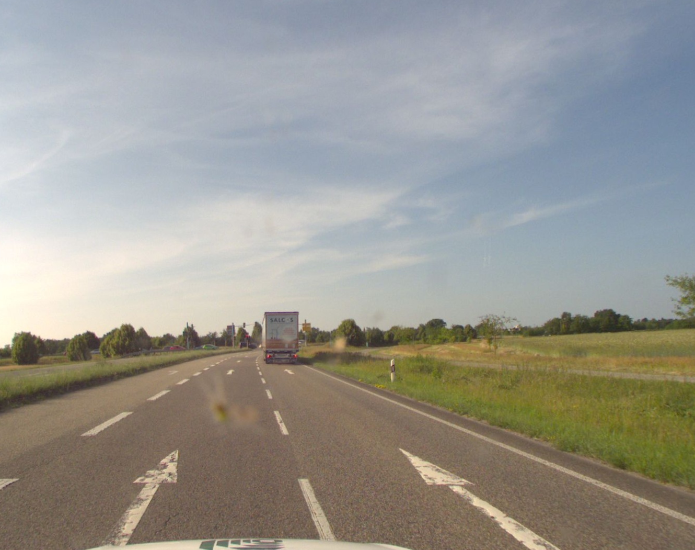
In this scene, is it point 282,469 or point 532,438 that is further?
point 532,438

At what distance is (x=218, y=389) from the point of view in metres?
16.5

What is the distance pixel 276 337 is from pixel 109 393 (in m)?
23.1

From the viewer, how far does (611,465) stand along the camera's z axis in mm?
6828

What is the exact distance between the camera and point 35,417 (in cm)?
968

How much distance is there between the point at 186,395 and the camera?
1461 cm

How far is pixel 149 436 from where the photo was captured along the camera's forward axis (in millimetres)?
7646

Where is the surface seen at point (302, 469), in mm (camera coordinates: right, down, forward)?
(-552, 2307, 5932)

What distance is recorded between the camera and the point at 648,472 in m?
6.34

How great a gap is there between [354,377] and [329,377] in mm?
1102

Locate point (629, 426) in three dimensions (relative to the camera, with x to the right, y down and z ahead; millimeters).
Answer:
(4697, 2644, 9772)

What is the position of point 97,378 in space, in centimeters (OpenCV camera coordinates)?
(-1070, 424, 1972)

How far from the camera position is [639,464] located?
647 cm

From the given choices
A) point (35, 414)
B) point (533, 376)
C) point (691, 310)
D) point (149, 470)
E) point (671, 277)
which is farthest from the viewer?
point (671, 277)

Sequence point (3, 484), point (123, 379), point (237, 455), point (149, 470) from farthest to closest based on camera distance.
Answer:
1. point (123, 379)
2. point (237, 455)
3. point (149, 470)
4. point (3, 484)

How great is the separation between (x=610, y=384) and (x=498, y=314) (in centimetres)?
3014

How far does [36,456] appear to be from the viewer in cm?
607

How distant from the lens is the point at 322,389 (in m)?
17.2

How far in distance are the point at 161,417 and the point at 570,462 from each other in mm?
7367

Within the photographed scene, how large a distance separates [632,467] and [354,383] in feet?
44.4

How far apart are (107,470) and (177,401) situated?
7.77m

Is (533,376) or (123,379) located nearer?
(533,376)

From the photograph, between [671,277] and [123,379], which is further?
[671,277]
